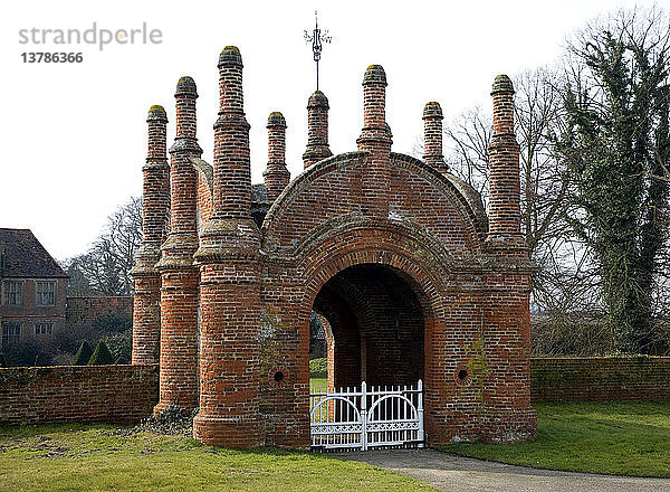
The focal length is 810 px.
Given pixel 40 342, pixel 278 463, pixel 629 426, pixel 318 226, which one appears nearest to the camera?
pixel 278 463

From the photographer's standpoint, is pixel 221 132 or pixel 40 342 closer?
pixel 221 132

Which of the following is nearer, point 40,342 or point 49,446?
point 49,446

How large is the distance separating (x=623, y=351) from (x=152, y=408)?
15.2 metres

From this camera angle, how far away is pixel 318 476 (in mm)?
11383

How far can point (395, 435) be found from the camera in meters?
15.3

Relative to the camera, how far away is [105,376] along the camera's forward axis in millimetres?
17031

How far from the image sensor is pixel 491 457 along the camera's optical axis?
1390 centimetres

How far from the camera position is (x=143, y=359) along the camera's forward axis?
60.6 ft

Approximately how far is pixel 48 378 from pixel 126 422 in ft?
6.25

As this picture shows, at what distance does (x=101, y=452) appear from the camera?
13.2m

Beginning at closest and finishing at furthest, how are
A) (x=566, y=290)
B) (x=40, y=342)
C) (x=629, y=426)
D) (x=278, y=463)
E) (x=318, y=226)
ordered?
1. (x=278, y=463)
2. (x=318, y=226)
3. (x=629, y=426)
4. (x=566, y=290)
5. (x=40, y=342)

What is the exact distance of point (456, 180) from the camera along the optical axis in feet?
52.8

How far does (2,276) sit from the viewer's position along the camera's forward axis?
140 ft

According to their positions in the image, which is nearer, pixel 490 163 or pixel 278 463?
pixel 278 463

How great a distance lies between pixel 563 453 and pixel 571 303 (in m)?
13.6

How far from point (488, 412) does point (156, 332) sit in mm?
7804

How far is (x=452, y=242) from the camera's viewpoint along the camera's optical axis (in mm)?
15555

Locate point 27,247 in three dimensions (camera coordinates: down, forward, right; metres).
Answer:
(0.09, 44.28, -16.87)

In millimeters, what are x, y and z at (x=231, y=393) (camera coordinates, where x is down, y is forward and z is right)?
(2443, 13438, -1719)

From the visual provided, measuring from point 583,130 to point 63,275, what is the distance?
1129 inches

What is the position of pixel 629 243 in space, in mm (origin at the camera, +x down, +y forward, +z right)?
(-89, 25641, 9342)

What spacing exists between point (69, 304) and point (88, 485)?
117ft
